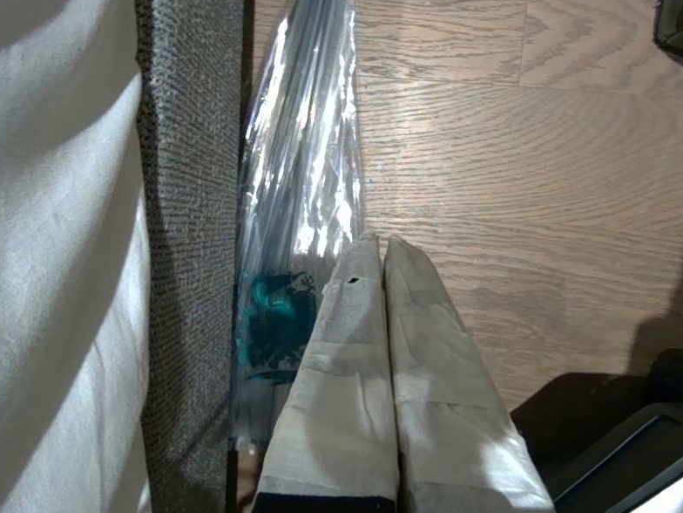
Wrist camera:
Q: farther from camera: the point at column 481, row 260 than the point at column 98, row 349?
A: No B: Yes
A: B
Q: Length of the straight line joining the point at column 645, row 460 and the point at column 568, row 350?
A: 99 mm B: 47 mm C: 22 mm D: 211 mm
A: D
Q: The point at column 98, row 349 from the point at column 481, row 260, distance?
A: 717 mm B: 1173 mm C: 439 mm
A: C
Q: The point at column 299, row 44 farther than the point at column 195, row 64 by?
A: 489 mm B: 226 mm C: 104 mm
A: B
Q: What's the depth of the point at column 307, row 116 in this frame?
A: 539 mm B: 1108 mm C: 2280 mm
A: A
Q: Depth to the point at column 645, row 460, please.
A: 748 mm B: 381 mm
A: B
